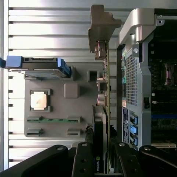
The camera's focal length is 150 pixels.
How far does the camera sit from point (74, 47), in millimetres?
425 mm.
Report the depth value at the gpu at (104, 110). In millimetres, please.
147 mm.
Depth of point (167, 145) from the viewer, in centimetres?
38.6 cm.
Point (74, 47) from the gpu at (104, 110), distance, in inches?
12.5 in.
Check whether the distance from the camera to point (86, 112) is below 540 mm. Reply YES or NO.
YES.
